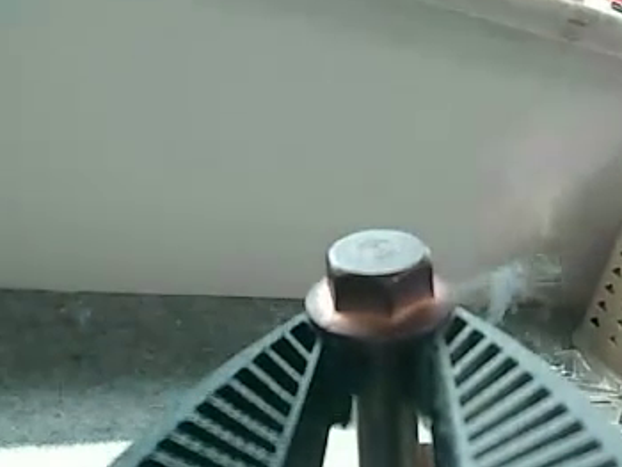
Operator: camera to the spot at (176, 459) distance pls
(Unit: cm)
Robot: 9.6 centimetres
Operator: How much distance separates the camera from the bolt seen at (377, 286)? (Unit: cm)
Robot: 11.4 centimetres
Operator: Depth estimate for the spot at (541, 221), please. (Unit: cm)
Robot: 65.7 centimetres
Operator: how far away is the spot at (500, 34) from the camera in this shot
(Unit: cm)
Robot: 55.1 centimetres
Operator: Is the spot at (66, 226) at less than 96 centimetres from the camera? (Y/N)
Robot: Y
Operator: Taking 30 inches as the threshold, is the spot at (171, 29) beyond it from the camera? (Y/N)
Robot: N
